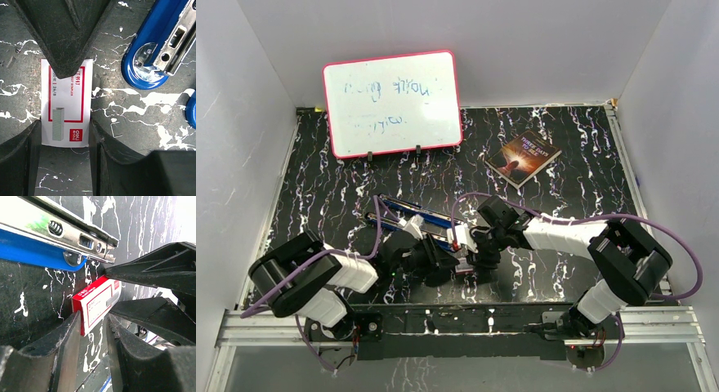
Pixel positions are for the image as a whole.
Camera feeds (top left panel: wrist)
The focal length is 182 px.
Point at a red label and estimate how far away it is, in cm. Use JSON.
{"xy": [67, 109], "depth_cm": 13.9}
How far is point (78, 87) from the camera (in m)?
0.14
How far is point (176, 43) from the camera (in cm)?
11.4
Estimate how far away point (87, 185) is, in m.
0.16
